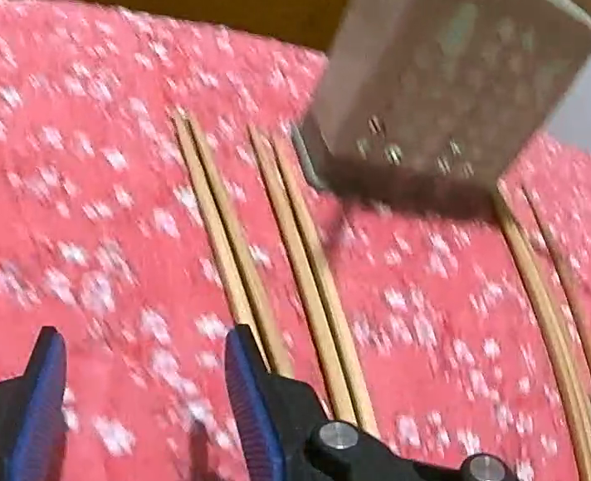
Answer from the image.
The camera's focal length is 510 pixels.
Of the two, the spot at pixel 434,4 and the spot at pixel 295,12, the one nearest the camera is the spot at pixel 434,4.
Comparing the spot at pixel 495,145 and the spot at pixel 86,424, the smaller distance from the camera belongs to the spot at pixel 86,424.
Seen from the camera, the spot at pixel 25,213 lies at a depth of 18.4 centimeters.
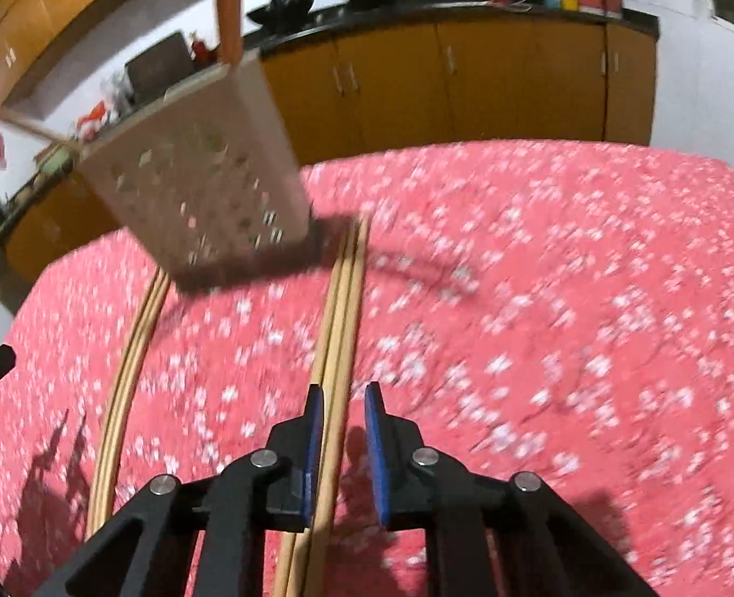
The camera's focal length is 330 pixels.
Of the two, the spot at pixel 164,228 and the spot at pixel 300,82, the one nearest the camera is the spot at pixel 164,228.
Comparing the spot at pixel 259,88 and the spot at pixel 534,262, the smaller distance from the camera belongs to the spot at pixel 259,88.
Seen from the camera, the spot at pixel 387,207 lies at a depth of 25.8 centimeters.
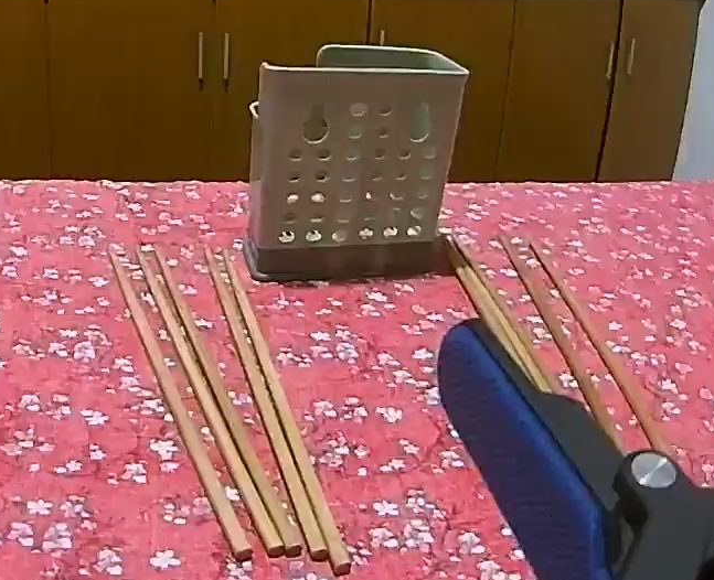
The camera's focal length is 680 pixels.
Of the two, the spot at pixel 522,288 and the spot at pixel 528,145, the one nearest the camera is the spot at pixel 522,288.
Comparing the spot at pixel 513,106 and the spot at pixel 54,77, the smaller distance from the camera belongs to the spot at pixel 54,77.
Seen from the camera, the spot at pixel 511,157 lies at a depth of 185.7 centimeters.
